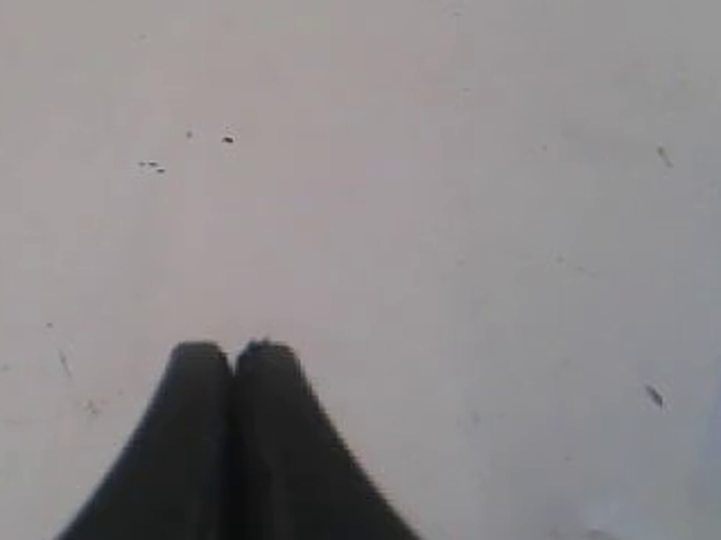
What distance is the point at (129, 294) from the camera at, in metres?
approx. 0.288 m

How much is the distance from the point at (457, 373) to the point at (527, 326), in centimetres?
approx. 2.2 cm

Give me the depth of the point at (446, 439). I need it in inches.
approx. 10.3 in

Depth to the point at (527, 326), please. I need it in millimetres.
approx. 280 mm

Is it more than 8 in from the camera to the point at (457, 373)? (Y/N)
Y

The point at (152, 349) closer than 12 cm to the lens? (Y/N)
N

